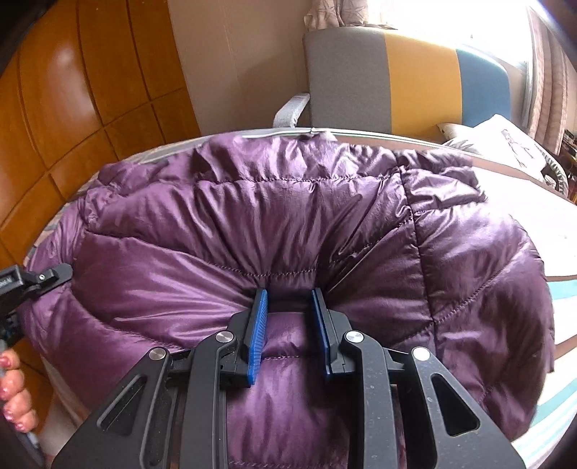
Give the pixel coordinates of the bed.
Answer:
[534, 224]

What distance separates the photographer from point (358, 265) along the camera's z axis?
126mm

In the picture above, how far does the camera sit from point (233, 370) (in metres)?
0.072

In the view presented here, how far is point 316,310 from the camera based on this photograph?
0.362 ft

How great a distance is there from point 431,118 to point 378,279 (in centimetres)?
103.9

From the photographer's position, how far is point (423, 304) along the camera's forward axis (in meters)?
0.104

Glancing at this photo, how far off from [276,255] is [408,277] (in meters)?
0.079

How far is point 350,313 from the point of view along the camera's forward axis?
0.121 m

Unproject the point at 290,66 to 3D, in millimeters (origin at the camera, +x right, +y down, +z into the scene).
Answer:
(0, -1024, 993)

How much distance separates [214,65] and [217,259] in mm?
1543

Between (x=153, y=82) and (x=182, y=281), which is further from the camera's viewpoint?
(x=153, y=82)

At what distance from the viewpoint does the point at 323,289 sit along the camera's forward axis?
130mm

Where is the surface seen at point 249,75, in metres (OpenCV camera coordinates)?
(-0.260, -1.038, 1.080)

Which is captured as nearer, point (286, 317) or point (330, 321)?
point (330, 321)

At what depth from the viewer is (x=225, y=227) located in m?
0.133

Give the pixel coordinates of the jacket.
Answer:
(289,224)

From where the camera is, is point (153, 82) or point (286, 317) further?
point (153, 82)

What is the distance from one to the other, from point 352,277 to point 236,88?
1.501 meters

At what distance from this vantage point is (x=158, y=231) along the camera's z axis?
12.8cm
